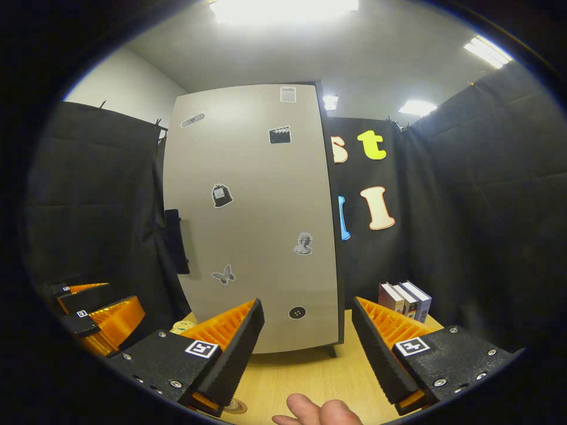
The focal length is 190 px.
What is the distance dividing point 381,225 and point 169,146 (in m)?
1.073

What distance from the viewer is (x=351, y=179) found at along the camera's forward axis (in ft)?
3.546

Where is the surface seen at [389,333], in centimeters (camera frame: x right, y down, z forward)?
(6.1, 8.3, 7.7)

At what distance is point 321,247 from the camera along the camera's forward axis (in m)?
0.384

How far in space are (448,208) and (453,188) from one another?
12.6 centimetres

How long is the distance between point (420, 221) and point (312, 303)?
89.1 cm

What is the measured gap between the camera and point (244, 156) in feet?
1.182

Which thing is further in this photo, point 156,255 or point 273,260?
point 156,255

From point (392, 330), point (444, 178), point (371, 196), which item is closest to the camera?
point (392, 330)

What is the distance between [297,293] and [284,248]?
0.400 ft

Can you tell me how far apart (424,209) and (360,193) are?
0.412 m

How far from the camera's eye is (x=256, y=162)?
1.196 feet

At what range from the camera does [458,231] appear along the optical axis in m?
0.623

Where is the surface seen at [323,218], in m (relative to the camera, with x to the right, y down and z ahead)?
(0.084, 0.015, 0.384)

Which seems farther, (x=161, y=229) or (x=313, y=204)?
(x=161, y=229)

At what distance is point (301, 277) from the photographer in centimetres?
37.9

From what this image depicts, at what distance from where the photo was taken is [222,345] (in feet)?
0.260

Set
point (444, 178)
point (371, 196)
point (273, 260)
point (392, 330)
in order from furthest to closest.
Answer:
point (371, 196), point (444, 178), point (273, 260), point (392, 330)

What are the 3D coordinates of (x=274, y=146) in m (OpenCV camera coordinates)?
(-0.021, -0.154, 0.369)

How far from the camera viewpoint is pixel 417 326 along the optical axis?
70 mm

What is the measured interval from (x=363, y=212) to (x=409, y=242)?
1.188 ft

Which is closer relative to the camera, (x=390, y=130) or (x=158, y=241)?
(x=158, y=241)

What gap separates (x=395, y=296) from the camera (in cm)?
45.8
